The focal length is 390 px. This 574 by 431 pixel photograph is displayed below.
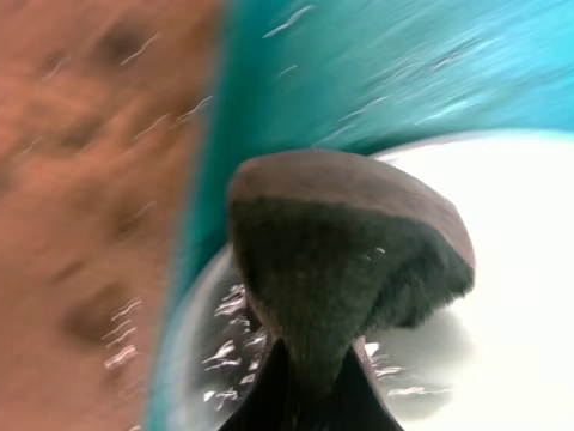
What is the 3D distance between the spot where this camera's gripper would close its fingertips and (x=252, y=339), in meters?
0.05

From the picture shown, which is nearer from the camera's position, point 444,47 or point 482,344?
point 444,47

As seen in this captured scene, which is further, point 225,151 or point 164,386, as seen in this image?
point 164,386

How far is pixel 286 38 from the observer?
0.372 ft

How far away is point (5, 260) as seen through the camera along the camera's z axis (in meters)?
0.14

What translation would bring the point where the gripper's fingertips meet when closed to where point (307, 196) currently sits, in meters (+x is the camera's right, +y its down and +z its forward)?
(0.001, -0.039, 0.015)

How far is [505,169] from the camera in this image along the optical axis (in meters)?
0.11

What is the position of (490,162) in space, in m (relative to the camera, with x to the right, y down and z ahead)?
(0.062, -0.016, 0.114)

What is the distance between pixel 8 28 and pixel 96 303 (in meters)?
0.09

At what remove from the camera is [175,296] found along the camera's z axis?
14.4 centimetres

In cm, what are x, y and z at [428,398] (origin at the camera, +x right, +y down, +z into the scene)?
(5.3, 6.8, 14.1)

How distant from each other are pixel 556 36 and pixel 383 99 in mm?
51

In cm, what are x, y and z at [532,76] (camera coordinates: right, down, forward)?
(7.2, -4.1, 10.9)

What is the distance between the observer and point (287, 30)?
0.11 meters

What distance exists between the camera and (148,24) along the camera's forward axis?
0.12 metres

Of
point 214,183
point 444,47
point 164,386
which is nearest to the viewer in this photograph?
point 444,47

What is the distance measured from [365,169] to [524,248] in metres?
0.06

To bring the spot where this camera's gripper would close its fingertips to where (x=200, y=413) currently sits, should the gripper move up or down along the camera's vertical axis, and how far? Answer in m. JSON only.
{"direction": "down", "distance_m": 0.045}

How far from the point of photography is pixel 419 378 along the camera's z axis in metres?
0.14

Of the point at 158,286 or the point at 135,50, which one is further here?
the point at 158,286

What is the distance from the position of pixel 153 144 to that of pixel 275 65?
4.6 cm

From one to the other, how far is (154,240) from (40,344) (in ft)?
0.22

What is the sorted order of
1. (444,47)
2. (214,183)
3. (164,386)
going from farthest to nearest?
(164,386), (214,183), (444,47)

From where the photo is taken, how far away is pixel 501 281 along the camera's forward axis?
0.12m

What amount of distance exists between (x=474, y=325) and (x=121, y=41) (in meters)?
0.15

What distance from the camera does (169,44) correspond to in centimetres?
11.8

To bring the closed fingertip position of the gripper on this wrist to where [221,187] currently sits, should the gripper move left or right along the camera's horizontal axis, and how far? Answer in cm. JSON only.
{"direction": "left", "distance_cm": 2.6}
